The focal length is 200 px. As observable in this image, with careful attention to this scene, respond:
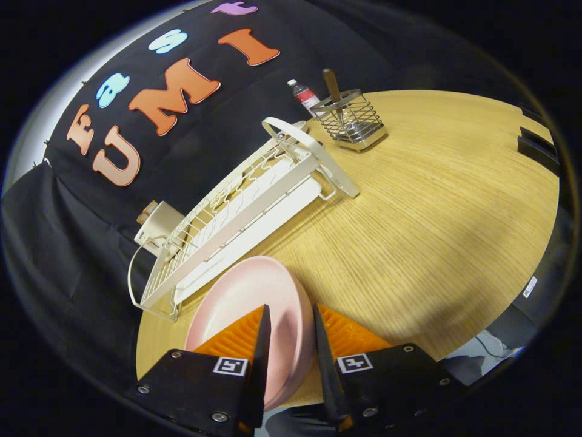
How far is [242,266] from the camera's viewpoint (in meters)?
0.22

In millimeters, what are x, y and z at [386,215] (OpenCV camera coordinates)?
(96, -5, 183)

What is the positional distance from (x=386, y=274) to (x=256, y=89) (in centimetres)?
82.2

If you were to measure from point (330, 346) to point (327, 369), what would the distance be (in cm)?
1.8

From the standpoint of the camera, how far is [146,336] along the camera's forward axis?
1.124ft

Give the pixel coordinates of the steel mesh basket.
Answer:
(351,118)

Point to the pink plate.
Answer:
(250, 303)

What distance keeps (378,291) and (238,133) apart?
0.79 m

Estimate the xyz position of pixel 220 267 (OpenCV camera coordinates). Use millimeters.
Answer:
(-112, 91, 296)

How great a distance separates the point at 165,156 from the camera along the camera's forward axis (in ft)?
2.28

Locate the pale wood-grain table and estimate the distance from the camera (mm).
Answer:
(438,212), 143 mm

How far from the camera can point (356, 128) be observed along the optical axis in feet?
0.85

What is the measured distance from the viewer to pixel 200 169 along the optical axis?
764 mm

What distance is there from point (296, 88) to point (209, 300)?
0.68 metres

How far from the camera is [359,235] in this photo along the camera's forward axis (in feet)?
0.62

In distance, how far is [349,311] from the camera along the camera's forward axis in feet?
0.45

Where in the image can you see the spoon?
[331, 88]

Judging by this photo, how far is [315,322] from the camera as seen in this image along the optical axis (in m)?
0.12

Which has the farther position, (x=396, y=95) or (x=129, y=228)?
(x=129, y=228)

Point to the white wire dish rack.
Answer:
(232,218)

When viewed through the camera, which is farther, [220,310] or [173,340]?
[173,340]
